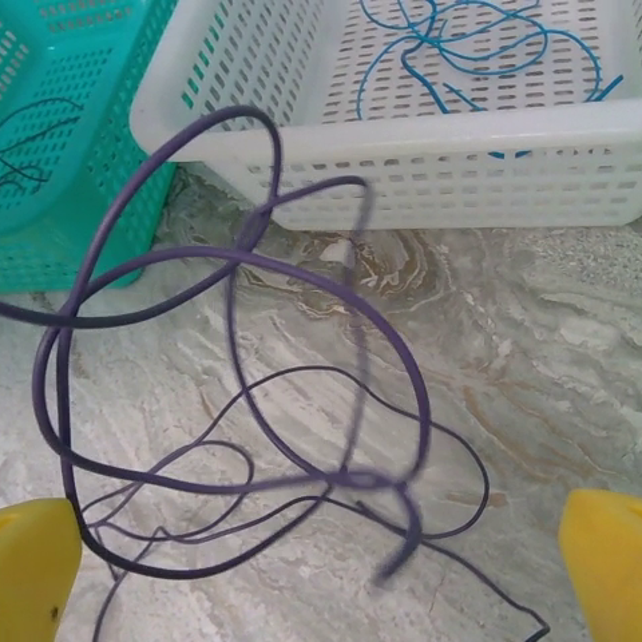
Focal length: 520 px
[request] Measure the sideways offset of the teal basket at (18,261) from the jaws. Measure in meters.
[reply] left 0.159 meters
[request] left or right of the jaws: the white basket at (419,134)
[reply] right
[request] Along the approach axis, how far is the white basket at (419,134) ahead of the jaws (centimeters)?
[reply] 12.0 centimeters
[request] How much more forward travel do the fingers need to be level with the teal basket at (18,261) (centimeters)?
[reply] 19.8 centimeters
